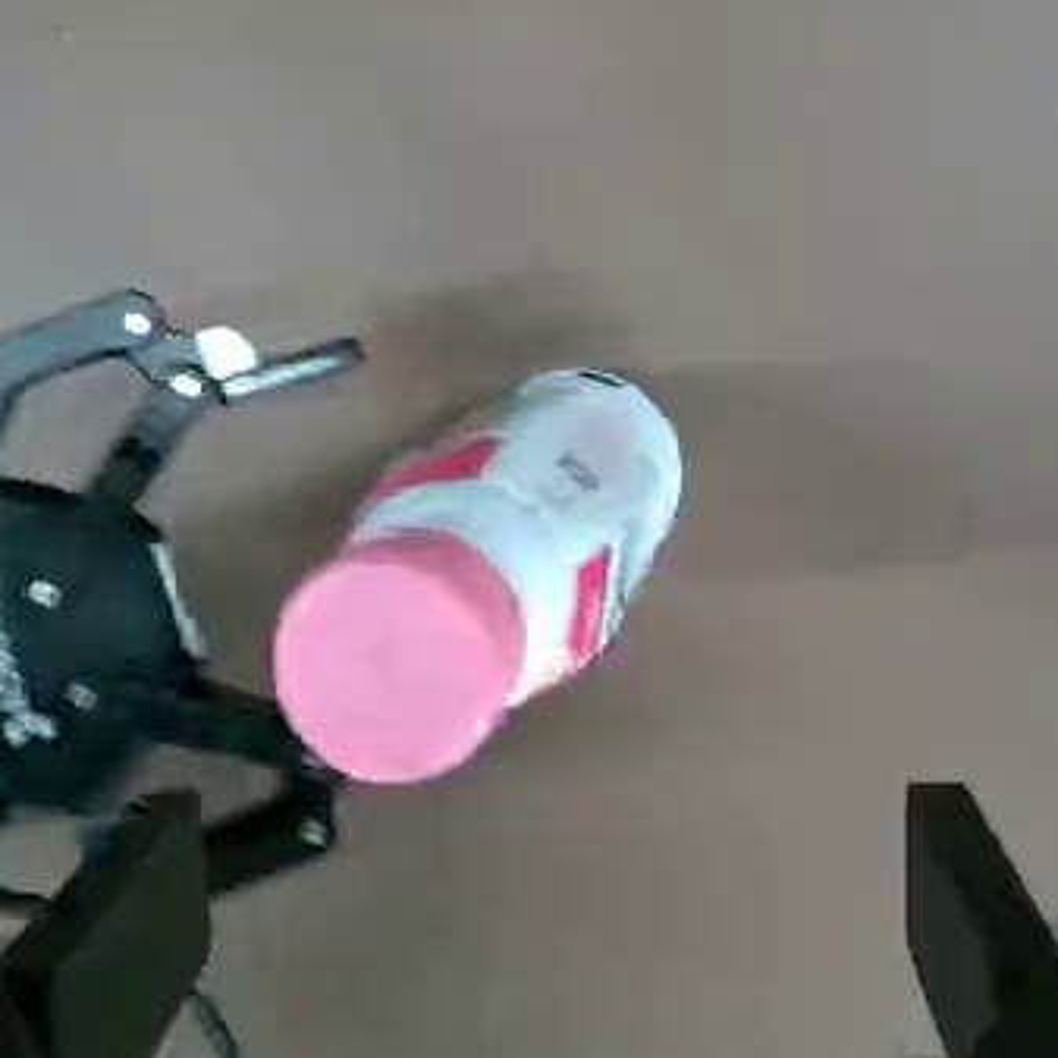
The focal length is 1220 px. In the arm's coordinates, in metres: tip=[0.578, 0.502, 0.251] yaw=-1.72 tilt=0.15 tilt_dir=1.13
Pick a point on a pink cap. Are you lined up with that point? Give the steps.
Pink cap: at (400, 635)
Where the gripper would land: (712, 488)
Error right in the image ≈ -0.036 m
Error up in the image ≈ 0.009 m (as if seen from straight overhead; perspective puts the point's pixel below the landing spot)
Image right, in the arm's axes = (cos(yaw), sin(yaw)) = (cos(-1.72), sin(-1.72)) = (-0.149, -0.989)
Image up, in the arm's axes = (-sin(yaw), cos(yaw)) = (0.989, -0.149)
Move = error right · image right + error up · image up = -0.036 · (-0.149, -0.989) + 0.009 · (0.989, -0.149) = (0.014, 0.034) m
New position = tip + move = (0.578, 0.502) + (0.014, 0.034) = (0.592, 0.536) m
Distance to move = √(0.014² + 0.034²) = 0.037 m
Lined up (within 0.02 m)? 0.037 ≥ 0.02, so no
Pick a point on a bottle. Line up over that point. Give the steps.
Bottle: at (491, 563)
Where the gripper would land: (712, 488)
Error right in the image ≈ -0.025 m
Error up in the image ≈ 0.017 m (as if seen from straight overhead; perspective puts the point's pixel below the landing spot)
Image right, in the arm's axes = (cos(yaw), sin(yaw)) = (cos(-1.72), sin(-1.72)) = (-0.149, -0.989)
Image up, in the arm's axes = (-sin(yaw), cos(yaw)) = (0.989, -0.149)
Move = error right · image right + error up · image up = -0.025 · (-0.149, -0.989) + 0.017 · (0.989, -0.149) = (0.021, 0.022) m
New position = tip + move = (0.578, 0.502) + (0.021, 0.022) = (0.599, 0.524) m
Distance to move = √(0.021² + 0.022²) = 0.030 m
Lined up before moving (within 0.02 m)? 0.030 ≥ 0.02, so no
